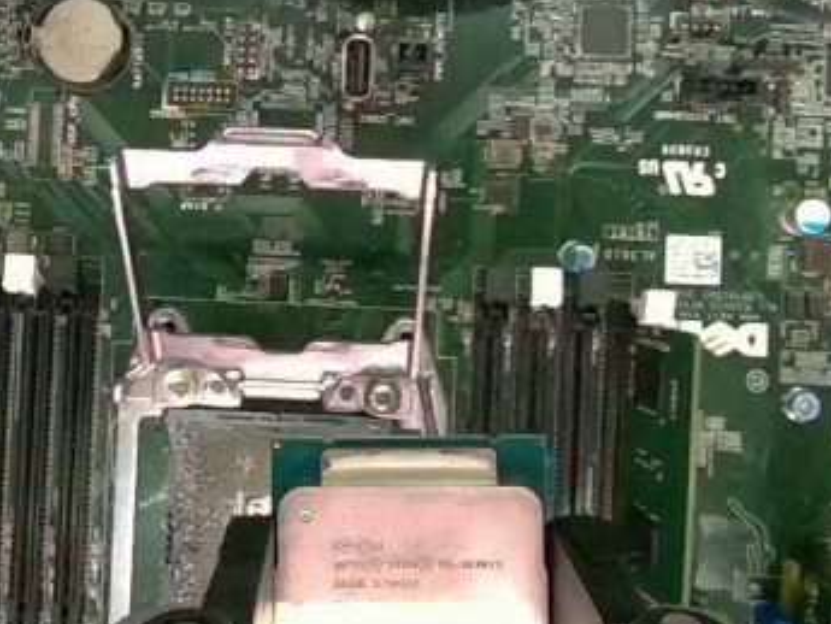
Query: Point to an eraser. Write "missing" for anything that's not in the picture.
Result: missing
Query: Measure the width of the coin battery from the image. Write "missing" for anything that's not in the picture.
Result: 23 mm
